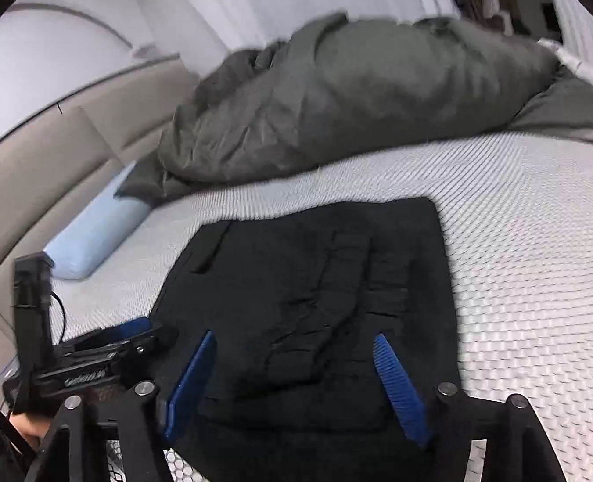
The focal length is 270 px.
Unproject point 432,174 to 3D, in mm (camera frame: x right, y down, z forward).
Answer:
(190, -96, 337)

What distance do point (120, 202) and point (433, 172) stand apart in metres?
0.870

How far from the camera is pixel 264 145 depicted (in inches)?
21.81

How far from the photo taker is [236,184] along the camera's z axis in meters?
0.640

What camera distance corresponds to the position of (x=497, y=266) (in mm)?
186

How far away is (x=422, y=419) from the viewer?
57 mm

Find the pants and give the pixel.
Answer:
(317, 280)

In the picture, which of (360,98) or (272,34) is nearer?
(360,98)

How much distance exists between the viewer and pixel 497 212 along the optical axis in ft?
0.765

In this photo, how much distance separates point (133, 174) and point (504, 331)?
3.343ft

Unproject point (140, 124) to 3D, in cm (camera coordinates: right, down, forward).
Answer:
(-93.5, -72.8, 133.2)

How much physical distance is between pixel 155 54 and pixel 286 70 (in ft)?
5.866

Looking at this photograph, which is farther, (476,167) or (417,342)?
(476,167)

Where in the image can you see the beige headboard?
(19,174)

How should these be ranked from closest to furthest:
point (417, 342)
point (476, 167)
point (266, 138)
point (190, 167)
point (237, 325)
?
1. point (417, 342)
2. point (237, 325)
3. point (476, 167)
4. point (266, 138)
5. point (190, 167)

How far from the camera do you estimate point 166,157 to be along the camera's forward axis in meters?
0.716

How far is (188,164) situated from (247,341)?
608mm

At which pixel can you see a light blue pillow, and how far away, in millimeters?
(102, 236), 656 millimeters

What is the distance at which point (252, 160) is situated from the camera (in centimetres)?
57.6

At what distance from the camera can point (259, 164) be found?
0.571 meters
